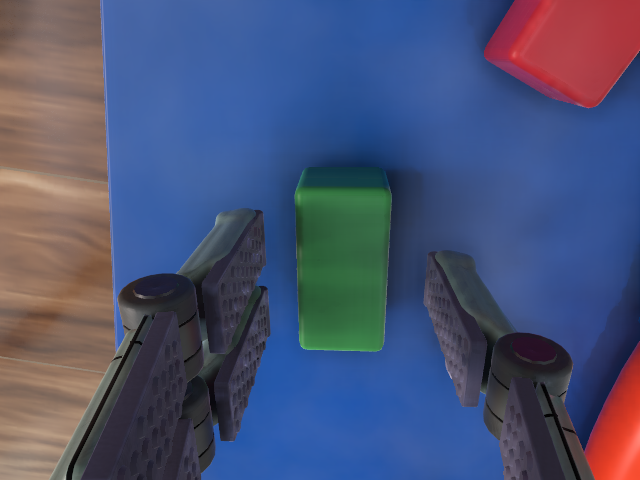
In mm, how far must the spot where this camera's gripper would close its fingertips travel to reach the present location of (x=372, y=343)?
36

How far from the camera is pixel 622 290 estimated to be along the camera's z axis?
180mm

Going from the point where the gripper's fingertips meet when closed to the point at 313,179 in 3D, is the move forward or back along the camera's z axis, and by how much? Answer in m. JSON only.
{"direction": "forward", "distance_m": 0.018}

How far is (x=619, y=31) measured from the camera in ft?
0.39

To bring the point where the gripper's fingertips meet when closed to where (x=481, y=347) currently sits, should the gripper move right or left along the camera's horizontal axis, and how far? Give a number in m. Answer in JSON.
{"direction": "right", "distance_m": 0.027}

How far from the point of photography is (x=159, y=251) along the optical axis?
0.18 meters

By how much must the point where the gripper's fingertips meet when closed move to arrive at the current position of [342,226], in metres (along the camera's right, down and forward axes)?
(0.000, -0.022, 0.013)

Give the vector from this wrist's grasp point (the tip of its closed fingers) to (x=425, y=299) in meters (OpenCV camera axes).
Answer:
(0.026, 0.001, 0.014)

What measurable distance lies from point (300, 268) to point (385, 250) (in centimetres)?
2.8

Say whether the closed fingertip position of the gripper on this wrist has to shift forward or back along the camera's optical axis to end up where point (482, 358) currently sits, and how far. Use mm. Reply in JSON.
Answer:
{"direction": "back", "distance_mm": 31}

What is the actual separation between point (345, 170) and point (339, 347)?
0.06m

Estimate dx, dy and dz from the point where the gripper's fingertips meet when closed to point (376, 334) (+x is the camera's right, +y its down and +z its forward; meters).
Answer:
(0.012, 0.014, 0.027)

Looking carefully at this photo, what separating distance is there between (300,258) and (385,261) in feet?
0.09

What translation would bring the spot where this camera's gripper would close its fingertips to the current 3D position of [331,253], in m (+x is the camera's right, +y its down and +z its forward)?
(-0.004, -0.014, 0.017)

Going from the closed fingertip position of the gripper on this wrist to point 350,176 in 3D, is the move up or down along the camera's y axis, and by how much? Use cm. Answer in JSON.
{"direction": "up", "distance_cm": 3.9}

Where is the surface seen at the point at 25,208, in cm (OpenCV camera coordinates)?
(-25.4, -2.7, 40.0)

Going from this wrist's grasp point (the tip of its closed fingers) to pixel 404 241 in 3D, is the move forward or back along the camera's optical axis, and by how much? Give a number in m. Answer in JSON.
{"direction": "forward", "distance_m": 0.046}

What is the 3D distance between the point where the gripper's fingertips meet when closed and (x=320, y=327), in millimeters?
31

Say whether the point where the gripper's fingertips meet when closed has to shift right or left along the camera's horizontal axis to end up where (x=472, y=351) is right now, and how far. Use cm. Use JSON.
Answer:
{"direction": "right", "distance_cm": 2.5}

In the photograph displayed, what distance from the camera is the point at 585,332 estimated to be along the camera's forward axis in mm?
188
